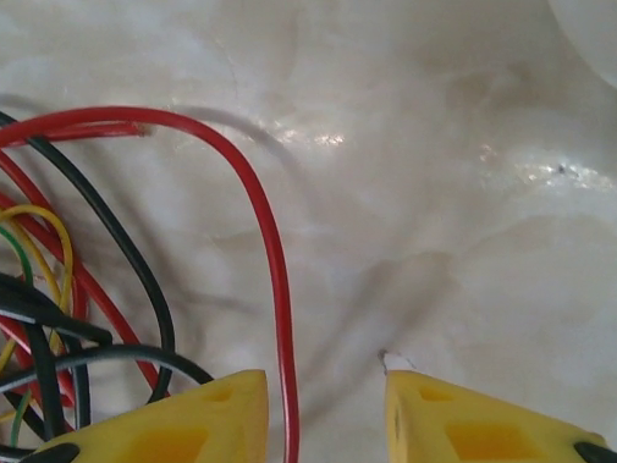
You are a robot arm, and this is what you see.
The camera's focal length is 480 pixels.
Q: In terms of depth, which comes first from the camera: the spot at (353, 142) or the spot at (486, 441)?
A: the spot at (486, 441)
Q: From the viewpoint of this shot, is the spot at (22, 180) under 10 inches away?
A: yes
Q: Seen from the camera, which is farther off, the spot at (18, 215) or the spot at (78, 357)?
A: the spot at (18, 215)
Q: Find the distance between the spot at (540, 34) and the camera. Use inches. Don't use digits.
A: four inches
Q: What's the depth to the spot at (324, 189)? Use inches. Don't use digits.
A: four inches
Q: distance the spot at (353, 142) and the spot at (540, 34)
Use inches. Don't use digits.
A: two inches
